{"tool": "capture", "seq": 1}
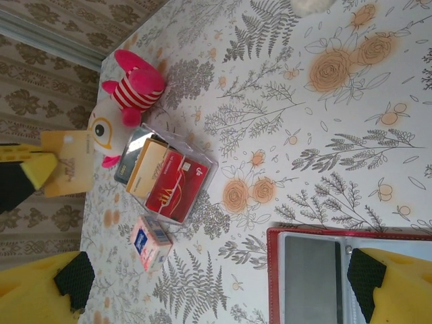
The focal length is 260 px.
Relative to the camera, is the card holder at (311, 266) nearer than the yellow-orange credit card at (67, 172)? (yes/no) Yes.
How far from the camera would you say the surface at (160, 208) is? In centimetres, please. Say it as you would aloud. Thirty-six centimetres.
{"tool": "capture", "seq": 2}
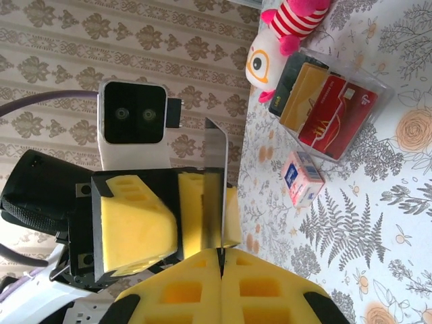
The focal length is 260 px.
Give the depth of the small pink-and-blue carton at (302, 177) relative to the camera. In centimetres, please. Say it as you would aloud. Thirty-seven centimetres.
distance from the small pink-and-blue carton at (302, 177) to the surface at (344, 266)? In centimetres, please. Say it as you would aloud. Twelve centimetres.
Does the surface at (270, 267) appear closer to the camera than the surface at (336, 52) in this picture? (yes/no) Yes.
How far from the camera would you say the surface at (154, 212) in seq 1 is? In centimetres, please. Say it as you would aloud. Thirty-seven centimetres.
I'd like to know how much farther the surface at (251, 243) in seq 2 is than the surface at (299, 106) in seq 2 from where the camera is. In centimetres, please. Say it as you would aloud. Twenty-four centimetres.
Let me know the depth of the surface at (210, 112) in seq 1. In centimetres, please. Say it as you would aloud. Thirty-eight centimetres.
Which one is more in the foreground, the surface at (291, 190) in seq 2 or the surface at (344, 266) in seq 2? The surface at (344, 266) in seq 2.
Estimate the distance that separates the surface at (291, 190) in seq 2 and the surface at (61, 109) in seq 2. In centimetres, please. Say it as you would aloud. Sixty-three centimetres.
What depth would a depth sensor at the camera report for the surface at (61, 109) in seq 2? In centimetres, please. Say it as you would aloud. Sixty-nine centimetres.
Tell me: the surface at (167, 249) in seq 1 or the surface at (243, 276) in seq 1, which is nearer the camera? The surface at (243, 276) in seq 1.
